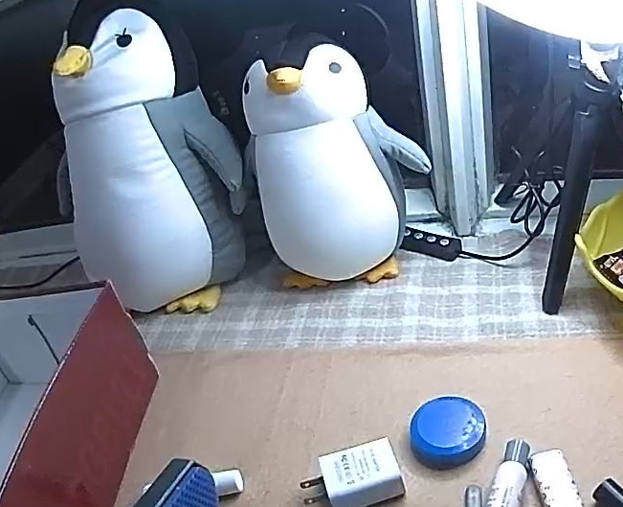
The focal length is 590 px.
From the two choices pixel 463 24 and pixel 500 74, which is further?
pixel 500 74

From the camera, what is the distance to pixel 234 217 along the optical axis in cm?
56.3

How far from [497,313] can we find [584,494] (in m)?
0.18

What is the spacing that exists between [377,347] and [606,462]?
0.20 metres

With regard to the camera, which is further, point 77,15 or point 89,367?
point 77,15

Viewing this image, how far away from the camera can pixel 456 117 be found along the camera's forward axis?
502 mm

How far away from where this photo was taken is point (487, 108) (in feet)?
1.68

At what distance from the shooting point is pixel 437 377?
42.5cm

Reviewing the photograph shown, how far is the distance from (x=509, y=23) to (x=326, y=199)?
0.726 feet

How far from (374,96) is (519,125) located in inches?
5.68

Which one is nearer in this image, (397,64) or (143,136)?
(143,136)

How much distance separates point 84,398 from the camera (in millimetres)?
388

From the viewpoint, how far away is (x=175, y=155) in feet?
1.69

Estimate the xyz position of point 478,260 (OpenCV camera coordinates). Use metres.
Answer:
(0.153, 0.006, 0.530)

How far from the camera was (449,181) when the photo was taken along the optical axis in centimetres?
54.8

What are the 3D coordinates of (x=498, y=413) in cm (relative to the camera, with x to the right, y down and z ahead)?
(12.6, 11.1, 38.3)

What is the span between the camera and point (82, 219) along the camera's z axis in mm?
548
